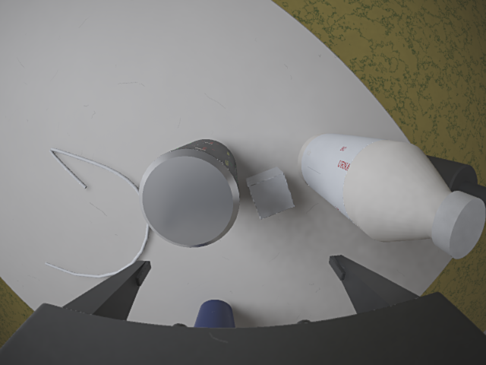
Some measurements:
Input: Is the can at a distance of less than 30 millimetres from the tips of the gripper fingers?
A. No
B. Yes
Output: A.
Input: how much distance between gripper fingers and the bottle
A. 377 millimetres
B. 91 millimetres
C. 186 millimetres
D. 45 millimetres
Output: B.
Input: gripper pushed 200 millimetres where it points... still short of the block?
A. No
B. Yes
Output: A.
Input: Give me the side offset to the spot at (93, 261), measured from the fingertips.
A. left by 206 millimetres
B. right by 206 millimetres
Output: A.
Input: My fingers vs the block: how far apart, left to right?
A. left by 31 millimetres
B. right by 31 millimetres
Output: B.
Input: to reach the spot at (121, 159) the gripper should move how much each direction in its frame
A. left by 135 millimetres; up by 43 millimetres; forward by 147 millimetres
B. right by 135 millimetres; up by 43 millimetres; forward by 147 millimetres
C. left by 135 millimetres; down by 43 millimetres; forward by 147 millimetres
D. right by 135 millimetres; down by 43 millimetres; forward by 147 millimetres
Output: A.
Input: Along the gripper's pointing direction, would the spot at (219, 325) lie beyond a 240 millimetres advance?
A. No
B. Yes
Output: A.
